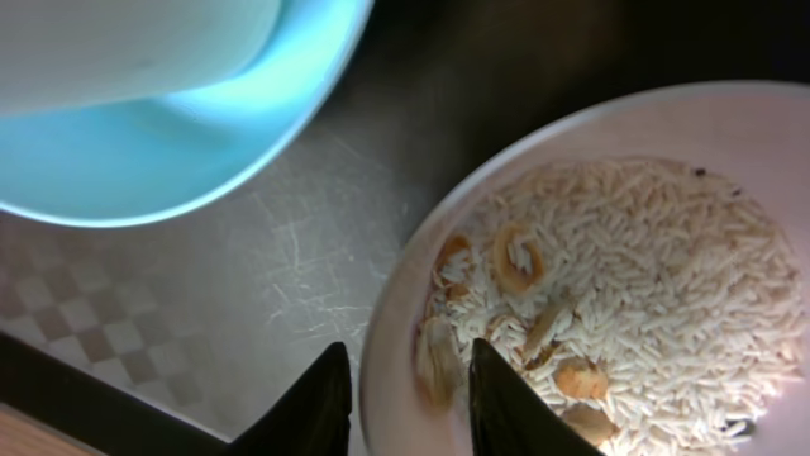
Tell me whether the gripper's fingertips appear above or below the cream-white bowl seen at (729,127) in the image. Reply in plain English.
In the image, the gripper's fingertips are below the cream-white bowl seen at (729,127).

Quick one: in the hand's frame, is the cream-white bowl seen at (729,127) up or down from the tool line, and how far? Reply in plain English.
Moving 5.3 cm up aligns it.

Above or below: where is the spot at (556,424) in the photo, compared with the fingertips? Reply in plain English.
In the photo, the spot at (556,424) is below the fingertips.

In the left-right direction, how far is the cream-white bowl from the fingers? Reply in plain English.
Should be 7.4 cm to the right.

